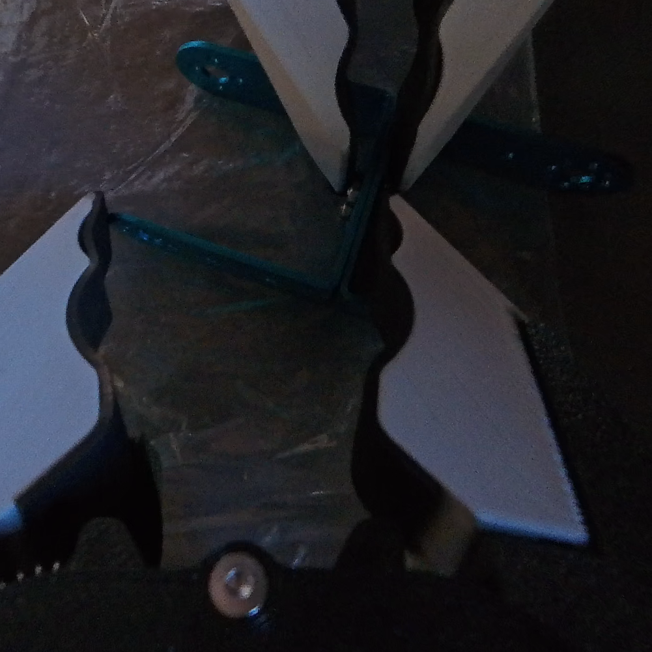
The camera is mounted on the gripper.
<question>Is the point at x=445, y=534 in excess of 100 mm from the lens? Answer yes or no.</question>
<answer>no</answer>
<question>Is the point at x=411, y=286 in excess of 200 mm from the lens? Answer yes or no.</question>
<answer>no</answer>
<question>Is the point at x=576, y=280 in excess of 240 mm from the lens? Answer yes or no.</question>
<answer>no</answer>
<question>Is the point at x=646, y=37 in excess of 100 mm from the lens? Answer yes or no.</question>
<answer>yes</answer>
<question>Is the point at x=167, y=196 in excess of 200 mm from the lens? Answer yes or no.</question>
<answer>no</answer>
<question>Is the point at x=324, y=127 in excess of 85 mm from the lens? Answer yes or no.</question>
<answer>yes</answer>
